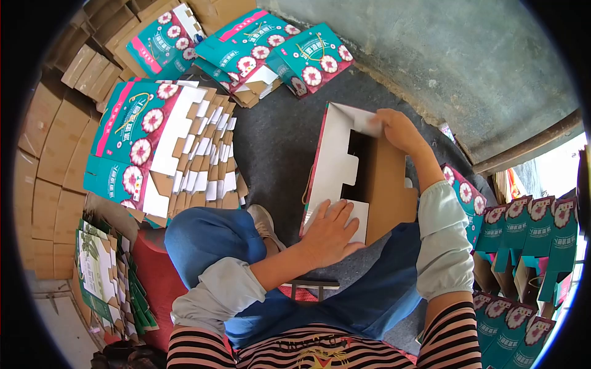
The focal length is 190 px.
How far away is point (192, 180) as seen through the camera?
0.547m

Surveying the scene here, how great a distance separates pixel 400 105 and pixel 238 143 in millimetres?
815

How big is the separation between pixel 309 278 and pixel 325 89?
2.766 ft

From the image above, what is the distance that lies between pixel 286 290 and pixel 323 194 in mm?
462

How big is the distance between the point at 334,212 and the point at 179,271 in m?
0.310

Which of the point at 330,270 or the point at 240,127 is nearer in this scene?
the point at 330,270

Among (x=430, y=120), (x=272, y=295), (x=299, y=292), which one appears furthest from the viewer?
(x=430, y=120)

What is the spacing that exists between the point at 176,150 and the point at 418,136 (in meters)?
0.636

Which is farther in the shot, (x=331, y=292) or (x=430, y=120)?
(x=430, y=120)

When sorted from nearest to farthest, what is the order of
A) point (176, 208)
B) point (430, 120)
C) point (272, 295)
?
point (272, 295), point (176, 208), point (430, 120)

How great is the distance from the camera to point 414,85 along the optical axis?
0.716 m

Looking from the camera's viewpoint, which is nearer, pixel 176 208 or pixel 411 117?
pixel 176 208

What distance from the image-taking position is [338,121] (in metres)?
0.425

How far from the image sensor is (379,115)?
0.347 metres

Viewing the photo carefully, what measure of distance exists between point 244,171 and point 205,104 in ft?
1.028

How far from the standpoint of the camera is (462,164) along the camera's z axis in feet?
2.296

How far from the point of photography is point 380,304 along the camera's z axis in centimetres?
31.9

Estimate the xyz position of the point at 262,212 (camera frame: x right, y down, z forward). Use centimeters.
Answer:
(-14.8, 7.1, 68.4)

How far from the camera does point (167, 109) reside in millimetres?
470

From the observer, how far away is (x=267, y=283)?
27.5cm

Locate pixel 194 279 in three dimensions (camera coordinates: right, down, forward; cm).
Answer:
(-18.8, 15.0, 26.4)

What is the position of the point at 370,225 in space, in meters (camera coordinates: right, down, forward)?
(0.141, 0.068, 0.376)

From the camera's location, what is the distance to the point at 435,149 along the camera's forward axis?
764 millimetres
